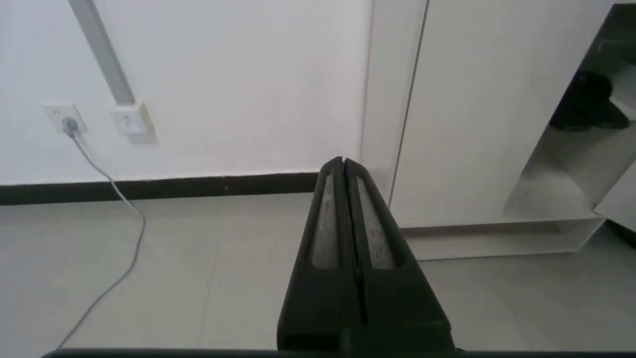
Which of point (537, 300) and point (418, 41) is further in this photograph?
point (537, 300)

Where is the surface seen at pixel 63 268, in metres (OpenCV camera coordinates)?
(-0.530, 0.183, 0.689)

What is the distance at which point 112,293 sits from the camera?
2.129 ft

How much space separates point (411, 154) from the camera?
50.6 centimetres

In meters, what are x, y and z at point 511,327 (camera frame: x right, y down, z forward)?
(0.371, 0.273, 0.606)

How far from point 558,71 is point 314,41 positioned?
1.312 feet

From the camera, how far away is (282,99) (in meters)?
0.69

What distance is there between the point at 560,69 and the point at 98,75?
783 millimetres

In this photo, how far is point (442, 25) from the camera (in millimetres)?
388

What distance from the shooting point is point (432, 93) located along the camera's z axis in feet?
1.46

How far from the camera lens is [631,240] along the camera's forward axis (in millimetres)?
751

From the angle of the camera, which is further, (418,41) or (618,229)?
(618,229)

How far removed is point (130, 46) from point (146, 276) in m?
0.46

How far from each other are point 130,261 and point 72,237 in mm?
173

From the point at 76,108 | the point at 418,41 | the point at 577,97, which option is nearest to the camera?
the point at 418,41

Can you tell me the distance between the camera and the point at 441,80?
43.1 cm

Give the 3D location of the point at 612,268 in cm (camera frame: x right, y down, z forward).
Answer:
(65.0, 18.8, 70.0)

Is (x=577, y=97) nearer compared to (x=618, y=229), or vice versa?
(x=577, y=97)

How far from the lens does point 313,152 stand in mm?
783

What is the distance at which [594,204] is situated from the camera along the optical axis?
630 mm

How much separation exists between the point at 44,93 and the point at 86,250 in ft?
1.11

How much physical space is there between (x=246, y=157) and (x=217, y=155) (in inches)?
2.71

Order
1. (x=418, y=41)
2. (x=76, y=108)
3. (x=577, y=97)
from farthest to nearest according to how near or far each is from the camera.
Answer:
(x=76, y=108)
(x=577, y=97)
(x=418, y=41)
